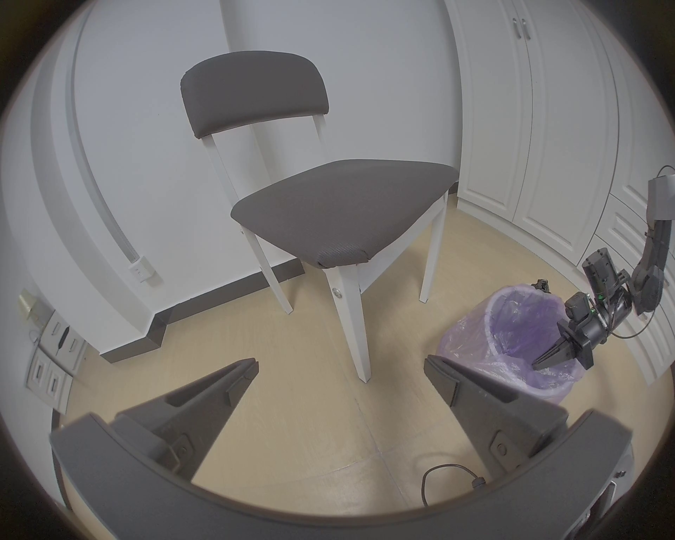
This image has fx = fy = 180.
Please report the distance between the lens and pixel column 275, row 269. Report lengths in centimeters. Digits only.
75.6
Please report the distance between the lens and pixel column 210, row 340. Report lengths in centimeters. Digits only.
62.0
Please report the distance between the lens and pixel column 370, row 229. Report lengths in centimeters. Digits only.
16.6
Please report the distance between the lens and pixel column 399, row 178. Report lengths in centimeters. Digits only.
27.3
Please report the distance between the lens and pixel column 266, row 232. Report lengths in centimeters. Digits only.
22.2
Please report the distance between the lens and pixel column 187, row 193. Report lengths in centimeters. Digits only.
47.3
